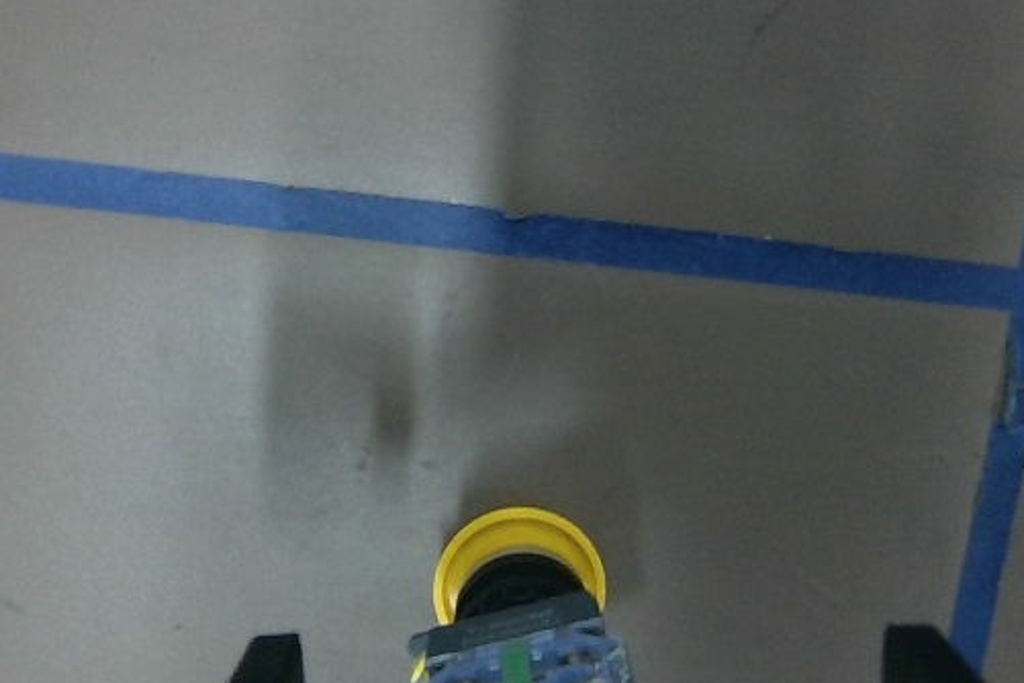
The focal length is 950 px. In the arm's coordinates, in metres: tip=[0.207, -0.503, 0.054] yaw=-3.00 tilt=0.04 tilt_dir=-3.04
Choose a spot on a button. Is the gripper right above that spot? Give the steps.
Button: at (518, 634)
Going straight down, the gripper lands at: (586, 648)
Gap right in the image: about -0.011 m
Gap up in the image: about -0.001 m
Image right, in the arm's axes = (cos(yaw), sin(yaw)) = (cos(-3.00), sin(-3.00)) = (-0.990, -0.141)
Image up, in the arm's axes = (-sin(yaw), cos(yaw)) = (0.141, -0.990)
Move = gap right * image right + gap up * image up = -0.011 * (-0.990, -0.141) + (-0.001) * (0.141, -0.990) = (0.011, 0.003) m
Target = tip + move = (0.207, -0.503) + (0.011, 0.003) = (0.218, -0.500) m
Length of the move = sqrt(0.011^2 + 0.003^2) = 0.011 m
Lined up (within 0.02 m)? 0.011 < 0.02, so yes
